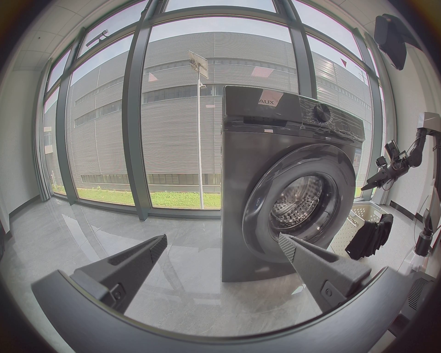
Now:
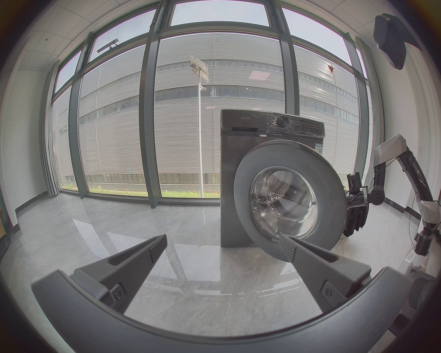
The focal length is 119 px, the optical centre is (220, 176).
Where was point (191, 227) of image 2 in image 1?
[185, 250]
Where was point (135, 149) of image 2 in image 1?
[121, 151]
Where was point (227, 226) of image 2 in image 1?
[231, 262]
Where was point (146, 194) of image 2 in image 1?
[135, 204]
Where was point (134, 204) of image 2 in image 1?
[122, 214]
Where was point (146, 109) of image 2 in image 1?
[131, 104]
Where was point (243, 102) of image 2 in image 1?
hidden
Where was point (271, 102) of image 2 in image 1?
hidden
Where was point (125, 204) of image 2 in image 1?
[113, 215]
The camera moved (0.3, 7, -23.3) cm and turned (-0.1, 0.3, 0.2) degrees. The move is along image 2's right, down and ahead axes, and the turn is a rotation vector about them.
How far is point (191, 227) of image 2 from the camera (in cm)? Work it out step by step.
Match in image 1: (185, 250)
Lens distortion: too large to triangulate
Depth by eye ≈ 94.7 cm
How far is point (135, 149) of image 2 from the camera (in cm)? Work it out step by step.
Match in image 1: (121, 151)
Lens distortion: too large to triangulate
Depth by eye ≈ 117.1 cm
